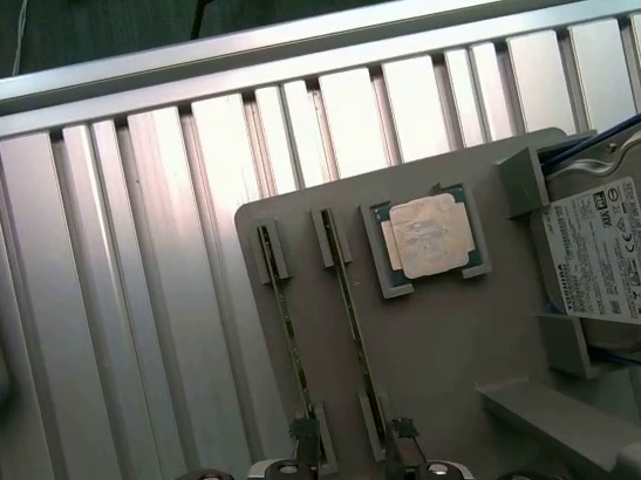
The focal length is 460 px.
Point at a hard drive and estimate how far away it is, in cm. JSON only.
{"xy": [615, 237], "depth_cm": 19.5}
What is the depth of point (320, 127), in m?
0.283
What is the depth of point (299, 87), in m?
0.283
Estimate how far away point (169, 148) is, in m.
0.282
